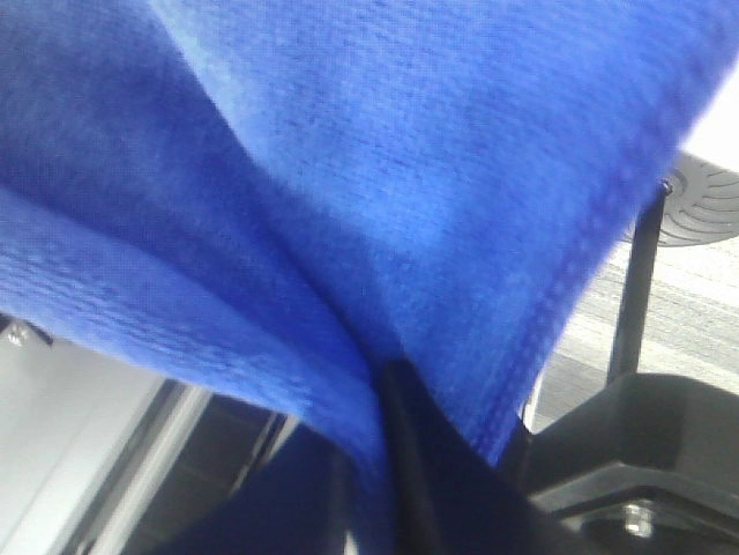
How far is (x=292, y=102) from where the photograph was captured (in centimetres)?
11.8

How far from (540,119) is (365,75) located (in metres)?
0.04

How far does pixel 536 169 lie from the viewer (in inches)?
4.36

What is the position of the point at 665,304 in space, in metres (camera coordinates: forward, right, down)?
(1.347, 0.684, 0.109)

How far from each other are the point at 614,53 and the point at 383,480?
0.08 metres

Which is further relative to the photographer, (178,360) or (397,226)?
(397,226)

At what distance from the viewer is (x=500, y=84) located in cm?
11.0

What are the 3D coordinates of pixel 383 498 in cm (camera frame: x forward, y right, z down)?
(8.7, 0.2, 3.6)

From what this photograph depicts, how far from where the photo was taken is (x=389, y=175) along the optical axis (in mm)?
117

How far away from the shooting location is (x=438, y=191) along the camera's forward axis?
11.6 cm

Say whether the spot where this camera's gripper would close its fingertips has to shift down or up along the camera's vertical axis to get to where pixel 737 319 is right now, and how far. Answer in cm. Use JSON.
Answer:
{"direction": "down", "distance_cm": 10.7}

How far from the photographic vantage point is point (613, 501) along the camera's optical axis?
18.2 cm

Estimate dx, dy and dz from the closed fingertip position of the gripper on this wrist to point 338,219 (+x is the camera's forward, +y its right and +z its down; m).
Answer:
(0.001, -0.007, -0.039)

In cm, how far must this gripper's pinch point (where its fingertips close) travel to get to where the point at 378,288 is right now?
2.5

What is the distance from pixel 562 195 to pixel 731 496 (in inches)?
3.60

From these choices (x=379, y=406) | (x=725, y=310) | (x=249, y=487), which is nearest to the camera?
(x=249, y=487)

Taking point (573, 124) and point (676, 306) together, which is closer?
point (573, 124)

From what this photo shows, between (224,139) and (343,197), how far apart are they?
30mm

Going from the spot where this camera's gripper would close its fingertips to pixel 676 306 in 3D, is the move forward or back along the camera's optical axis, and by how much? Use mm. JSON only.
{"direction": "forward", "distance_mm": 1220}

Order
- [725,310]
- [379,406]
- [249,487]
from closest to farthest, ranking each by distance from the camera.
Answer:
[249,487] < [379,406] < [725,310]

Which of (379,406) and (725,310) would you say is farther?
(725,310)

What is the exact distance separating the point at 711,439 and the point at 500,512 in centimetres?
10.7

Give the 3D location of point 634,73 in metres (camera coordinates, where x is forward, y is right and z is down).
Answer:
(0.106, 0.048, -0.033)

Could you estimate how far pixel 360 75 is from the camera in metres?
0.11

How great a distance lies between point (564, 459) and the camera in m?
0.19

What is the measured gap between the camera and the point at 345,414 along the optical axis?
92 mm

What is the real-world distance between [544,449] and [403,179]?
13.5 centimetres
